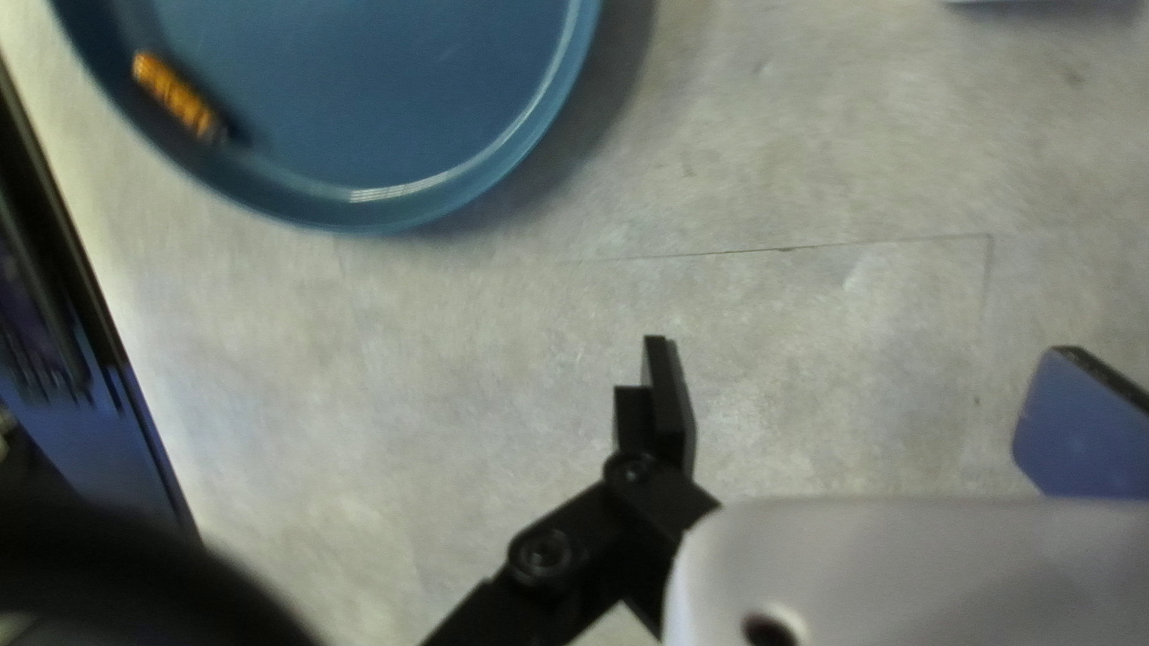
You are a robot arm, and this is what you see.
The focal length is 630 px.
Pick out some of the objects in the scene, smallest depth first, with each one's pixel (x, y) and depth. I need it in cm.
orange and black battery: [151, 72]; 28.6 cm
blue plastic object: [362, 116]; 29.1 cm

